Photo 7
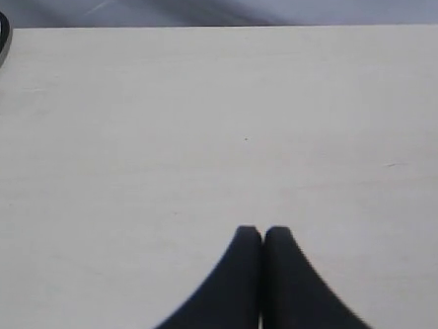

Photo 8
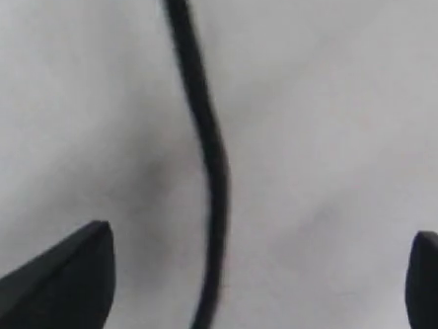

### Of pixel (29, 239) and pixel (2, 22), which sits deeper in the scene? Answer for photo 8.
pixel (29, 239)

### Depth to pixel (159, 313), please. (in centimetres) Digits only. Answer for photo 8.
17.0

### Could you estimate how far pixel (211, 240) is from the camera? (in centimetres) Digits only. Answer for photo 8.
16.6

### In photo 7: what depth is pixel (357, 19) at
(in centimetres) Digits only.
83.2

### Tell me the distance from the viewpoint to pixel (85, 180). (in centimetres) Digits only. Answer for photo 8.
14.8

